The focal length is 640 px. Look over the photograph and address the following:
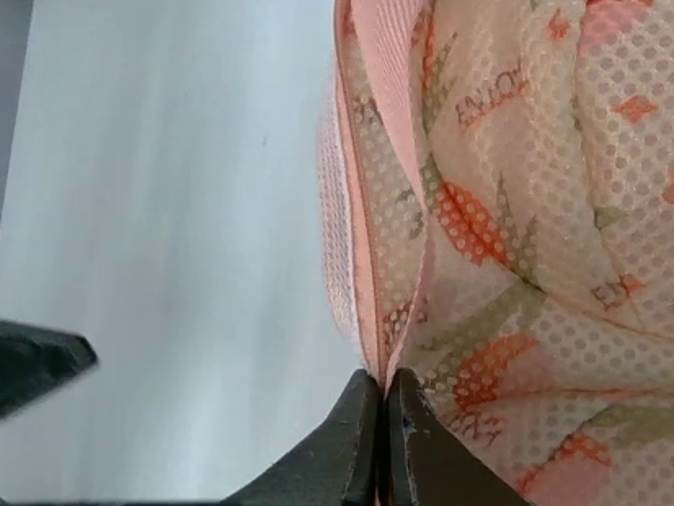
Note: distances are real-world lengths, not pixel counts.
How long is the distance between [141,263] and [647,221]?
30.8 cm

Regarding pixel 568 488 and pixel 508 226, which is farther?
pixel 508 226

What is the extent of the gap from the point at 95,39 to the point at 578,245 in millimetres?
422

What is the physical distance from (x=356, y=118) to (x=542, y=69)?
0.06 metres

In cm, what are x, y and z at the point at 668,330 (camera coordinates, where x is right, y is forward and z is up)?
(8.5, 15.5, -2.0)

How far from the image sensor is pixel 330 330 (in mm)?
270

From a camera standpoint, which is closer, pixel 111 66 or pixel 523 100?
pixel 523 100

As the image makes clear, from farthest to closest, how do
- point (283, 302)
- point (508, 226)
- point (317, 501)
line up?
point (283, 302), point (508, 226), point (317, 501)

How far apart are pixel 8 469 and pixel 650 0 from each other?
530 millimetres

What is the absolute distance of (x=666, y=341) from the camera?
155 millimetres

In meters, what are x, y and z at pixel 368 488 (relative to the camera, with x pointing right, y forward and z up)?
(0.004, 0.080, -0.030)

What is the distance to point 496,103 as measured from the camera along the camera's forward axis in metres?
0.18

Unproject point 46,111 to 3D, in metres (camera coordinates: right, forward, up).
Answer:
(-0.226, 0.532, 0.109)

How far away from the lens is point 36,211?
1.716ft

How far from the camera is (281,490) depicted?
79mm

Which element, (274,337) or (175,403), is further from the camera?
(175,403)

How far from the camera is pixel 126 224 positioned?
0.41 metres

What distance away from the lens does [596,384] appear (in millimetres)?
158

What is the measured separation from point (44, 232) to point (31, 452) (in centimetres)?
16.3

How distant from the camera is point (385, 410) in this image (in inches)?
4.54

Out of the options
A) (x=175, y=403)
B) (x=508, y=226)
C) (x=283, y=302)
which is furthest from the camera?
(x=175, y=403)

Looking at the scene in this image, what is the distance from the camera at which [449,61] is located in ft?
0.60

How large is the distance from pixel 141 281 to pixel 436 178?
26.6 cm
